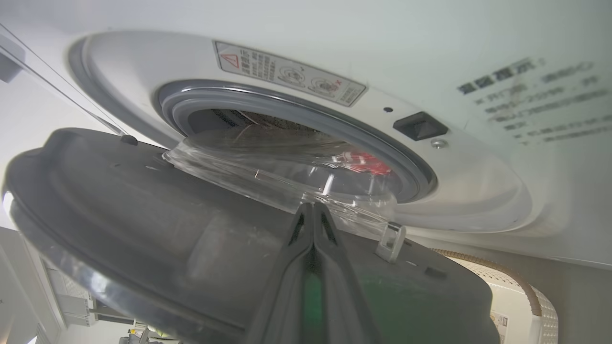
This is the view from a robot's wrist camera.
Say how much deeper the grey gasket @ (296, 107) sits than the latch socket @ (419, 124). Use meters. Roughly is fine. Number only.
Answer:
0.02
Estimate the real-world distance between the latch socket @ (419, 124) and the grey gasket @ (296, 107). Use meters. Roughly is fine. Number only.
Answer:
0.07
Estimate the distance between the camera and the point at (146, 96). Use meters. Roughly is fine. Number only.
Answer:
0.21
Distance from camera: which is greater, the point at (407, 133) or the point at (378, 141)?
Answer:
point at (378, 141)
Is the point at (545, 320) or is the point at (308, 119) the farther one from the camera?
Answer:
point at (545, 320)
